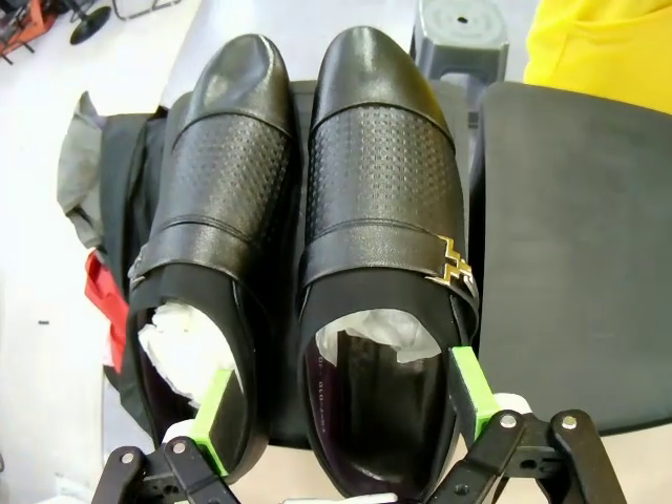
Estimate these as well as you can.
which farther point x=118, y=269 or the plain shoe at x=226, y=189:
point x=118, y=269
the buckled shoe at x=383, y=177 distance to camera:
6.7 inches
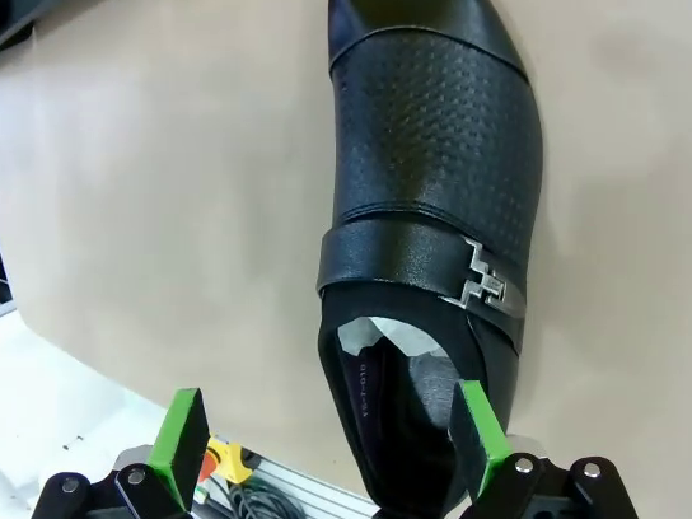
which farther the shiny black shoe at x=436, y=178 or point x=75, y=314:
point x=75, y=314
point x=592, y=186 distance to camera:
7.5 inches
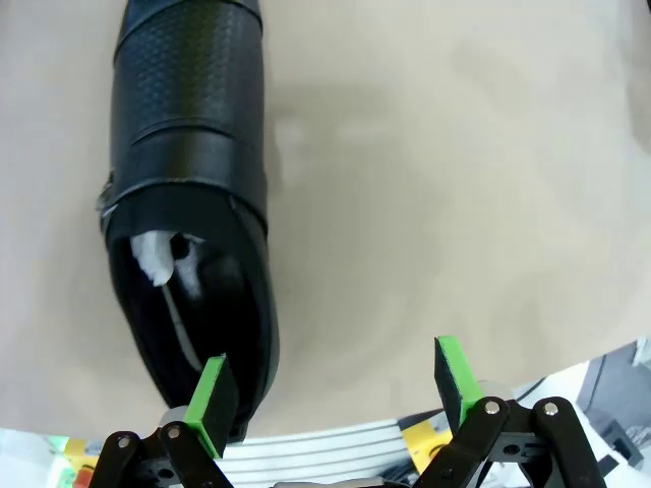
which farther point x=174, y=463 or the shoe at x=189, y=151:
the shoe at x=189, y=151
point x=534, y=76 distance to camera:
8.5 inches
